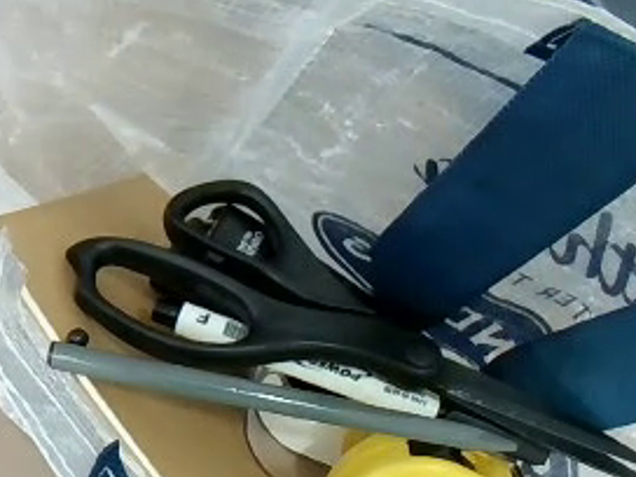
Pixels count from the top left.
Of the spot at (94, 401) and the spot at (496, 291), the camera is closer to the spot at (94, 401).
Judging by eye, the grey pen located at (260, 386) is 23.0 centimetres from the camera.
The spot at (583, 202) and the spot at (548, 316) differ in depth, and the closer of them is the spot at (583, 202).
The depth of the spot at (19, 375) is 22.1 centimetres.
